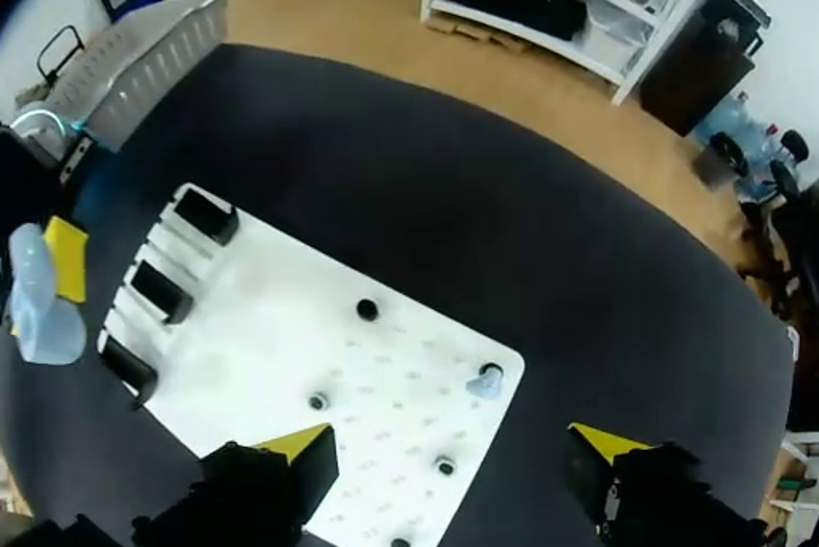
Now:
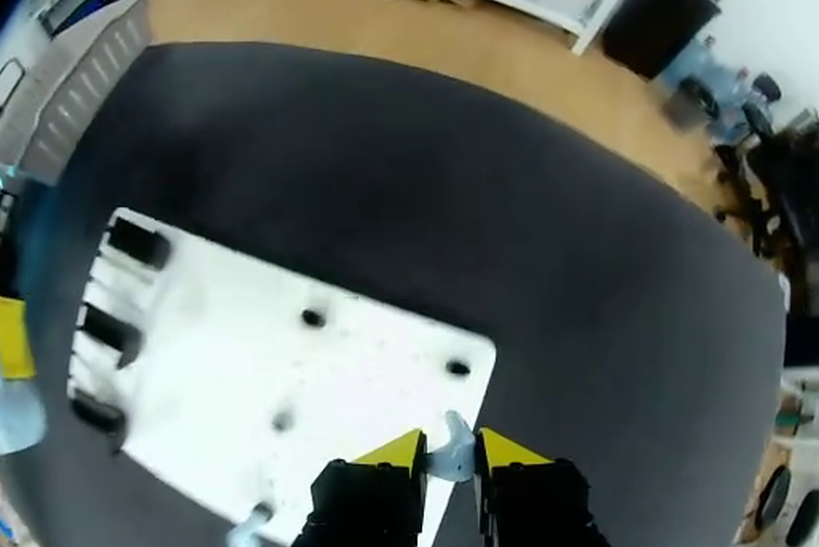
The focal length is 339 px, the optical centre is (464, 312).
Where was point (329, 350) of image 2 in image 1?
[372, 342]
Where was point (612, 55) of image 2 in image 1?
[649, 108]
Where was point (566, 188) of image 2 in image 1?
[597, 228]
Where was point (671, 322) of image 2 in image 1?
[683, 358]
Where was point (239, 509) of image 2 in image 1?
hidden
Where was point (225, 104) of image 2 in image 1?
[296, 109]
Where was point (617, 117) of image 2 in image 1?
[650, 169]
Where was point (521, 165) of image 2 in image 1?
[560, 202]
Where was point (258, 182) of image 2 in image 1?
[324, 185]
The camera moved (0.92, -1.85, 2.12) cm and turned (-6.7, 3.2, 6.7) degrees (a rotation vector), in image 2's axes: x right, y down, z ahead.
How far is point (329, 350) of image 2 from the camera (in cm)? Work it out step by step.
Same point in image 1: (372, 342)
Lens distortion: too large to triangulate
Estimated depth: about 17.2 cm
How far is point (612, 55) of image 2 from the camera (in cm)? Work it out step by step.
Same point in image 1: (649, 108)
Lens distortion: too large to triangulate
Estimated depth: about 128.5 cm
